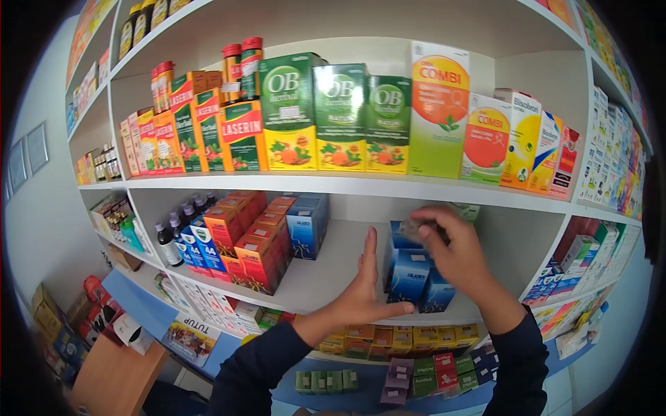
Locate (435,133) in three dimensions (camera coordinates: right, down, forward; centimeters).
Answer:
(10.0, -7.8, 18.6)

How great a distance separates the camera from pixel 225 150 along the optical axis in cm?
23.0

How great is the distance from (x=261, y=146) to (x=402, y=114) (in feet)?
0.500

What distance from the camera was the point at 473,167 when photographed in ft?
0.623

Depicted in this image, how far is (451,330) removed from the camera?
0.398 metres

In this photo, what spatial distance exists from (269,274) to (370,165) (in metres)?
0.260

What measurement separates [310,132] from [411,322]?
34.6 cm

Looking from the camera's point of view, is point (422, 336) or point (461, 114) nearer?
point (461, 114)

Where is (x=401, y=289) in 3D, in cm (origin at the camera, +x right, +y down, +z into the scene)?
(10.6, 12.3, 30.7)

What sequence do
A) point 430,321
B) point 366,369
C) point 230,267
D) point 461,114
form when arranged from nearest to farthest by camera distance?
point 461,114 < point 430,321 < point 230,267 < point 366,369

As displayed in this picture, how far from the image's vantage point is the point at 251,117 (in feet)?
0.677

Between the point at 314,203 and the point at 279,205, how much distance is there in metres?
0.075

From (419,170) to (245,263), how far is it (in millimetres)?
307

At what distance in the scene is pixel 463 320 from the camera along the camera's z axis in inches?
12.02

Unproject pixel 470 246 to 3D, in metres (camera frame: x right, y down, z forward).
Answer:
(0.150, 0.040, 0.200)

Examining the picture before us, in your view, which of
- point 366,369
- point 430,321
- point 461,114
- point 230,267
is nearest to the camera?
point 461,114

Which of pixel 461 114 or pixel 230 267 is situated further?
pixel 230 267

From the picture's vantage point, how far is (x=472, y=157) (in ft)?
0.611

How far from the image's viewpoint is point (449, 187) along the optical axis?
0.676 ft

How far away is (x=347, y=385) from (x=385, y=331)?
16.1 centimetres

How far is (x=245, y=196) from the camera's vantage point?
1.197ft

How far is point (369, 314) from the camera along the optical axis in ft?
0.825
